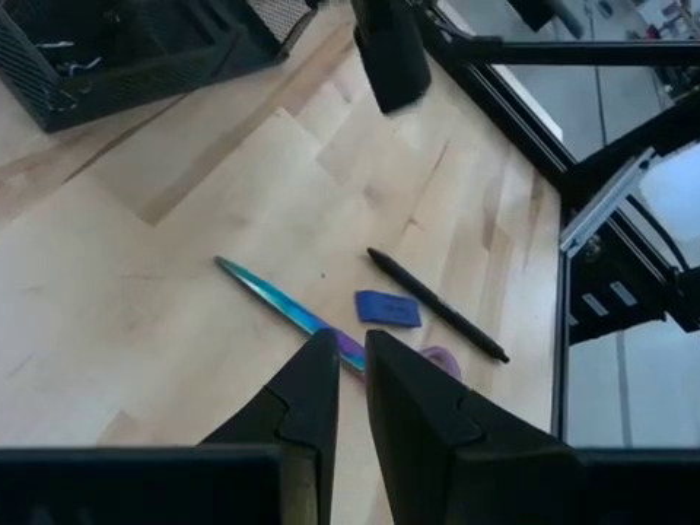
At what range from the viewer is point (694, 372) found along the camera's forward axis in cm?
310.2

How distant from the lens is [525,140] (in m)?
0.59

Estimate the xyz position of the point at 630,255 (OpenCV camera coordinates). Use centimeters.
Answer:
(36.1, -0.8, 63.8)

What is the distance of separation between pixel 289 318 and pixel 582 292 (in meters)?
0.55

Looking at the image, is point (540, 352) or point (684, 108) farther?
point (684, 108)

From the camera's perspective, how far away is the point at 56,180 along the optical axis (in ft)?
0.70

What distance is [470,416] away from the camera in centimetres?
6.8

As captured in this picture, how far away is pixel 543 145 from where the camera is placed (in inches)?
23.78

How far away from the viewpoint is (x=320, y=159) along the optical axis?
0.35 metres

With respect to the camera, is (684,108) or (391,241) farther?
(684,108)

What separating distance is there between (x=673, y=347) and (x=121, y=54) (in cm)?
357.4

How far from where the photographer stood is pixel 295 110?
1.160 ft

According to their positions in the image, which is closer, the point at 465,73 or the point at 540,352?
the point at 540,352

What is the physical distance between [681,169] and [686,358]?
1.35m

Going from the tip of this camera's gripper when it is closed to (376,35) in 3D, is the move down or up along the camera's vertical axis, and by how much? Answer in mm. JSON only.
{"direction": "up", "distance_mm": 121}

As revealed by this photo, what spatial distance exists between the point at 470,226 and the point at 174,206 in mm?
281

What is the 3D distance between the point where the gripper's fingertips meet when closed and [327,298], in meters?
0.18

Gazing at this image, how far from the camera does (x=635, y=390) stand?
2.48 metres

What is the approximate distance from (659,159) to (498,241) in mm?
247

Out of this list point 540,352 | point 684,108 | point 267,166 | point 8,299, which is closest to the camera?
point 8,299

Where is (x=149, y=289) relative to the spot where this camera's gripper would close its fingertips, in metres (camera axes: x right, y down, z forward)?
(-0.097, -0.007, 0.110)

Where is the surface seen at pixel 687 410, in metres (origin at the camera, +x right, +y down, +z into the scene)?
(1.880, 0.829, 2.779)

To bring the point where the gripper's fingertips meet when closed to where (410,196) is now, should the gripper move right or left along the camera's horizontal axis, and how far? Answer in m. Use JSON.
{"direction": "right", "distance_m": 0.049}

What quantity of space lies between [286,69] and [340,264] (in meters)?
0.17

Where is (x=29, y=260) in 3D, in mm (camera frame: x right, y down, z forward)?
(-137, -1, 190)

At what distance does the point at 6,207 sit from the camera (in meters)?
0.19

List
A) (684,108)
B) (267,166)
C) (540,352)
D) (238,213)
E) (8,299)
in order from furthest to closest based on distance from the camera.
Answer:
(684,108) → (540,352) → (267,166) → (238,213) → (8,299)
